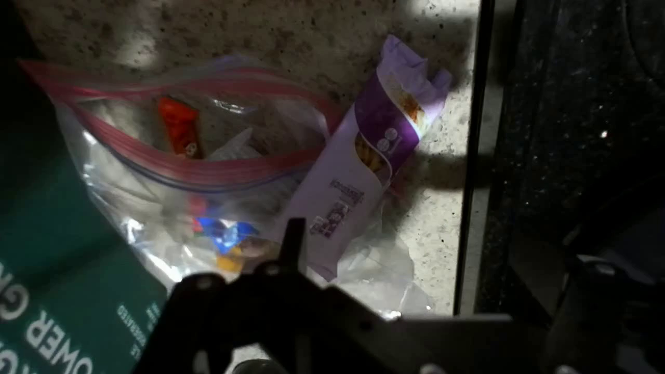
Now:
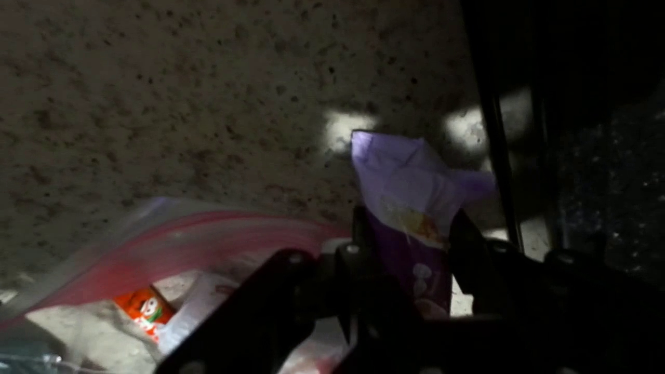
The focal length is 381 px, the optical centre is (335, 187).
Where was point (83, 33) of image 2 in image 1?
out of view
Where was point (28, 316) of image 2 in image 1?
[85, 134]
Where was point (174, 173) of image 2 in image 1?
[260, 43]
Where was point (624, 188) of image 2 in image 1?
[545, 120]
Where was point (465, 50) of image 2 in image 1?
[476, 14]
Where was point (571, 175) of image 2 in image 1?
[518, 95]
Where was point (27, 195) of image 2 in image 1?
[146, 25]
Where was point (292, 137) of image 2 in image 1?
[350, 41]
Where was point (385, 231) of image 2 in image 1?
moved
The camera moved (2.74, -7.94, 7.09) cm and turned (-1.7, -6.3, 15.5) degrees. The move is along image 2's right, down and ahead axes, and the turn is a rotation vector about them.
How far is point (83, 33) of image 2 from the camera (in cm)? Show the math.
Same point in image 1: out of view, so can't triangulate
Estimated depth ≈ 13.3 cm
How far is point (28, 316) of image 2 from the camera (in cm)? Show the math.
Same point in image 1: (85, 134)
Lens distortion: small
Corrected for the turn = (85, 134) rotated by (1.7, 6.3, -15.5) degrees = (134, 186)
Disparity in y = 186 − 316 = -130 px
Pixels from centre = 186 − 187 = -1 px
Depth = (focal length × move down − pixels from centre × move ahead) ÷ disparity = (381 × (-7.94) − (-1) × 7.09) ÷ (-130) = (-3025.14 − (-7.09)) ÷ (-130) = -3018.05 ÷ (-130) = 23.2 cm
